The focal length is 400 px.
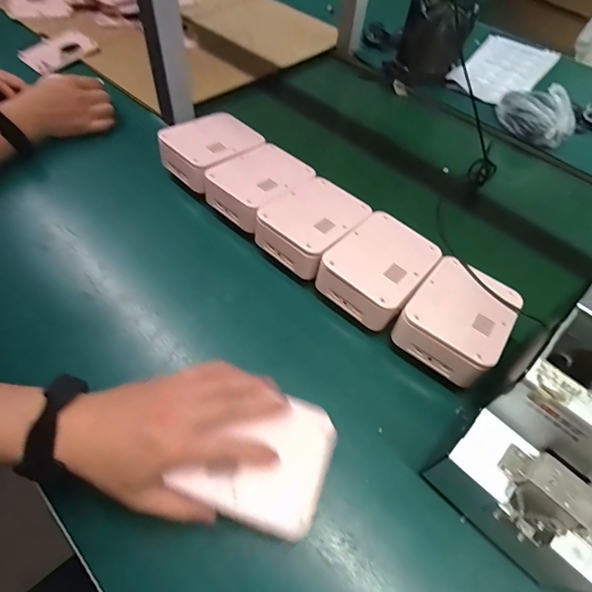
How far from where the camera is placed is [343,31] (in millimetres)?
803

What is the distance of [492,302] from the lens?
42.4 cm

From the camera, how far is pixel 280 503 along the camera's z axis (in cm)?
31.8

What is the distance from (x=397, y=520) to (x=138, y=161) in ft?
2.29

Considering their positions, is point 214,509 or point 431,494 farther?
point 431,494

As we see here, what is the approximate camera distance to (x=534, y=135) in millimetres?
679

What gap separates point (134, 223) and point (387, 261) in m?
0.58

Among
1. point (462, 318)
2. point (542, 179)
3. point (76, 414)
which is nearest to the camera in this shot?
point (76, 414)

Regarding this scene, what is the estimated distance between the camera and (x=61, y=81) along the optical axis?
0.57 metres

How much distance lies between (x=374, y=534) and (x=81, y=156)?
2.265 feet

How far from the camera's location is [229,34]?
811mm

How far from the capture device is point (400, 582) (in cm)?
32.9

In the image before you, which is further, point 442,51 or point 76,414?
point 442,51

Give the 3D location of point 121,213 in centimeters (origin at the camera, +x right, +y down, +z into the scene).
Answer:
(-34.4, -16.3, 78.1)

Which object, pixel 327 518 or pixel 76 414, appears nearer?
pixel 76 414

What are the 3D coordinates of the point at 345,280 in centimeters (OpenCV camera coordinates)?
(5.3, -1.7, 42.5)

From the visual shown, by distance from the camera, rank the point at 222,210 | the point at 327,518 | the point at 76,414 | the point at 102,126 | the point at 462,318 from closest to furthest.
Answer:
1. the point at 76,414
2. the point at 327,518
3. the point at 462,318
4. the point at 222,210
5. the point at 102,126

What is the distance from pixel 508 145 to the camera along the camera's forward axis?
71.9 cm

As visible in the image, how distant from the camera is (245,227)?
1.677 ft

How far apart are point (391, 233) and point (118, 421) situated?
1.134 ft

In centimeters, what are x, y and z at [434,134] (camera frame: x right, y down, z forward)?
(27.2, -31.7, 77.7)

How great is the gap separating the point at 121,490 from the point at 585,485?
0.34 meters

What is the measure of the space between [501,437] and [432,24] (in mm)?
734
